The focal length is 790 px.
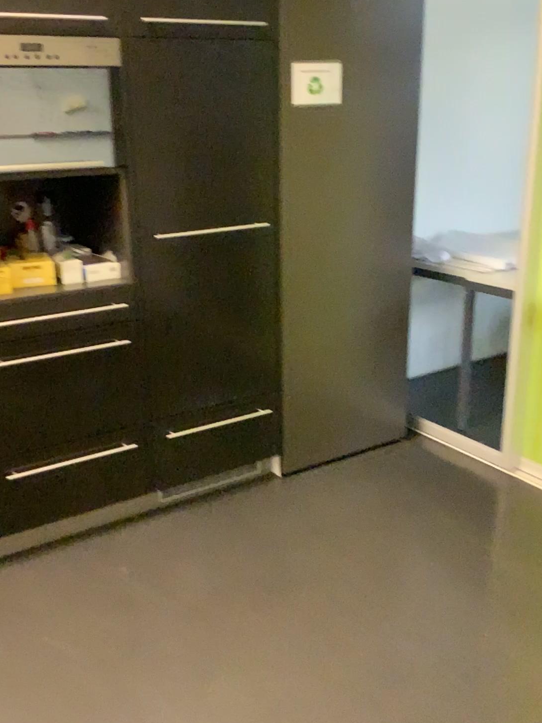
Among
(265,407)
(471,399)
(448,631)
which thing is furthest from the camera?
(471,399)

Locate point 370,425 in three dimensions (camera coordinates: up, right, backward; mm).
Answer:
(-279, 429, -3461)

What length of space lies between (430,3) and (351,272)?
1.59m

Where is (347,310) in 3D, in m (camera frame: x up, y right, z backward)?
(0.21, 0.31, -3.21)

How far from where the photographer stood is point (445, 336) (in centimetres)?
448

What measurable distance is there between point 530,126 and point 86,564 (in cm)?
219

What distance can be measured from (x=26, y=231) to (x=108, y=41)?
739 mm

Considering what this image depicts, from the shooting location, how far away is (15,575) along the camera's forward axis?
2.58 metres

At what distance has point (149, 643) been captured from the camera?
225 cm

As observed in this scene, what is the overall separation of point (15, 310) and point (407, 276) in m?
1.81

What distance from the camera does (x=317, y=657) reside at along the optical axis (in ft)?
7.20

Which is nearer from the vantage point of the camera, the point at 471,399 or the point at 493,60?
the point at 493,60

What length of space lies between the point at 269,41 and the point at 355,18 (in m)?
0.39

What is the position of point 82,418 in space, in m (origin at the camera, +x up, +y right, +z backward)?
(-0.19, -0.64, -2.67)

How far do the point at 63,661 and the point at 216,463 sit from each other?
1042 millimetres

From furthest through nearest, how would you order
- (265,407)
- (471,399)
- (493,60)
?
1. (471,399)
2. (493,60)
3. (265,407)

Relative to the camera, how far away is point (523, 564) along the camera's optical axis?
2.64m

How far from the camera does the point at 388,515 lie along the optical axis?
296 cm

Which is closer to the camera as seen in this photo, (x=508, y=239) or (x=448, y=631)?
(x=448, y=631)

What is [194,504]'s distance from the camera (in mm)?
3004

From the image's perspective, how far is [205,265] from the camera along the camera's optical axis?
2.78 metres

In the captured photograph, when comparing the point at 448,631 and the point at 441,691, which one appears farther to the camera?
the point at 448,631

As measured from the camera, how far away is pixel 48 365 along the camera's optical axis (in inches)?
100
